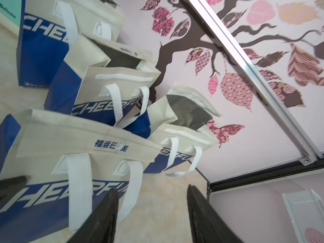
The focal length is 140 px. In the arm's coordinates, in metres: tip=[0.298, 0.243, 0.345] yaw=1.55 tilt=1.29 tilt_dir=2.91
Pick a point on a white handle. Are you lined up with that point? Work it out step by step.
White handle: pixel (79, 189)
Going straight down, the gripper lands at: (59, 233)
Gap right in the picture ≈ -0.030 m (measured in the arm's xy plane; from this camera angle, the point appears right of the landing spot)
Gap up in the picture ≈ 0.021 m
Picture right, in the arm's axes = (cos(yaw), sin(yaw)) = (cos(1.55), sin(1.55)) = (0.021, 1.000)
Picture up, in the arm's axes = (-sin(yaw), cos(yaw)) = (-1.000, 0.021)
Move = gap right × picture right + gap up × picture up = -0.030 × (0.021, 1.000) + 0.021 × (-1.000, 0.021) = (-0.022, -0.030) m
Goal = tip + move = (0.298, 0.243) + (-0.022, -0.030) = (0.276, 0.213) m
Distance to move = √((-0.022)² + (-0.030)²) = 0.037 m
Lined up (within 0.02 m)? 0.037 ≥ 0.02, so no
